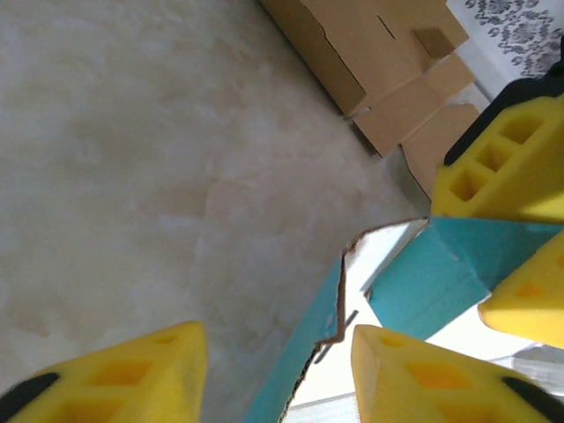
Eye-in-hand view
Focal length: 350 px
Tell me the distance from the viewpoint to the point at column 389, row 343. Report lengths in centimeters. That's 7.9 centimeters.
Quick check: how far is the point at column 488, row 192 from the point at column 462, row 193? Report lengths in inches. My estimate is 0.5 inches.
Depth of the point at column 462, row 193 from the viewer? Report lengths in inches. About 4.8 inches.
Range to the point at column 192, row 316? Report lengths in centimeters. Estimated at 18.3 centimeters.
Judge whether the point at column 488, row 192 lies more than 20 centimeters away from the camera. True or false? false
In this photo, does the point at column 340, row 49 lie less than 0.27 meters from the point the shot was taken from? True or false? false
